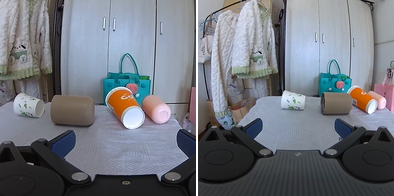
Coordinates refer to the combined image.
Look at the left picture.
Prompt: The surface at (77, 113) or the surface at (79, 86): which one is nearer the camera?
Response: the surface at (77, 113)

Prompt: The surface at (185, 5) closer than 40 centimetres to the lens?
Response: no

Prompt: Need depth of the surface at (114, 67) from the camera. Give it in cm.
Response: 112.1 centimetres

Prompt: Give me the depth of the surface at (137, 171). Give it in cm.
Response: 22.9 centimetres

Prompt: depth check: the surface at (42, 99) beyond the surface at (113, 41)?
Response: yes

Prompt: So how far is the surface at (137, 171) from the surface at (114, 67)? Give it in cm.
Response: 95.7 centimetres

